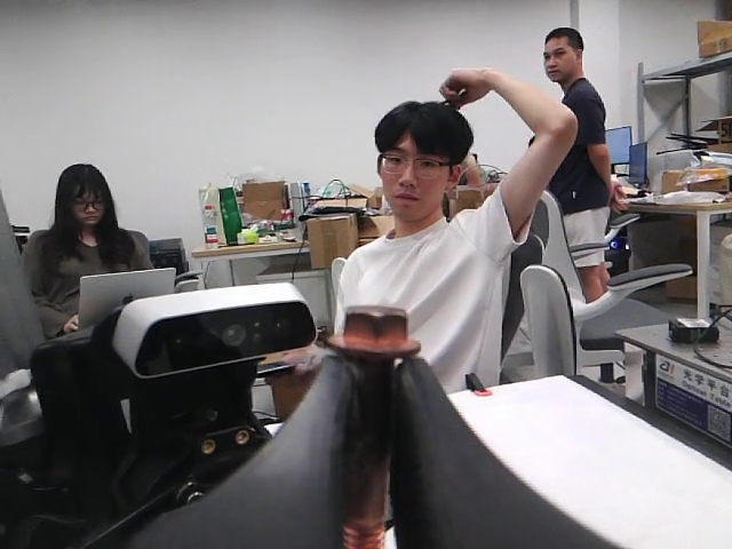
### Please report the distance between the lens and point (612,34).
Roughly 4395 mm.

### Which of point (703,394) and point (212,160) is the camera farther from?
Point (212,160), I'd say.

### Can you tell me whether point (463,323) or point (692,407) is closer to the camera?
Point (692,407) is nearer.

